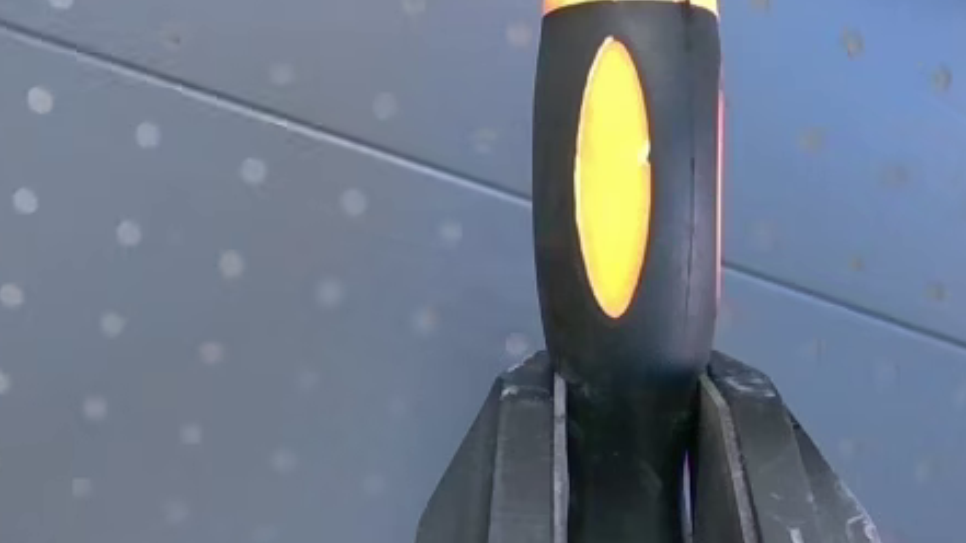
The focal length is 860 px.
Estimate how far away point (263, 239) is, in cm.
20.7
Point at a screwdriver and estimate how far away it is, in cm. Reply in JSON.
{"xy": [623, 246], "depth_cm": 10.6}
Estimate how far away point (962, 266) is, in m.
0.223
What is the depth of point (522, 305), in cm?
21.7
